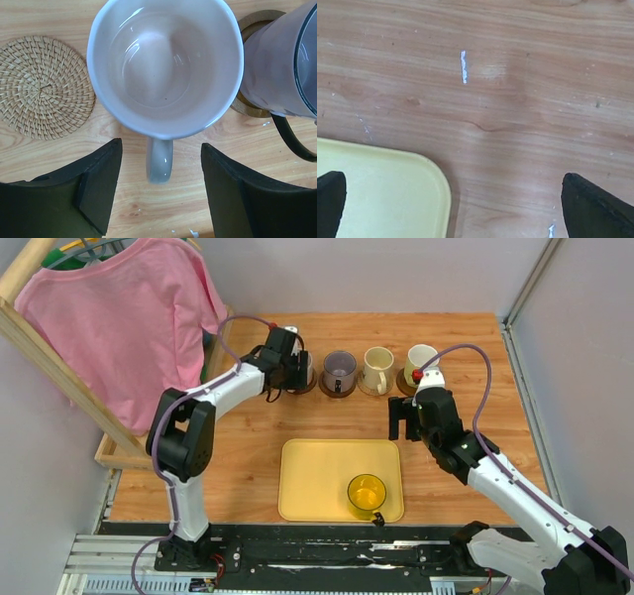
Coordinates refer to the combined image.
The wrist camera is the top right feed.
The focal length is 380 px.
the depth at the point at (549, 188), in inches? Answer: 11.2 inches
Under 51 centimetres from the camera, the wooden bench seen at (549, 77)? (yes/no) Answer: yes
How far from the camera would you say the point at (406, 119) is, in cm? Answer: 29.2 centimetres
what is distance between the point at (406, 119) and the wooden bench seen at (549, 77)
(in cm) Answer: 11.6 centimetres
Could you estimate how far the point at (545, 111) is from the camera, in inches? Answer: 11.6 inches
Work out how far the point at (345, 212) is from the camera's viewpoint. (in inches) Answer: 11.0 inches
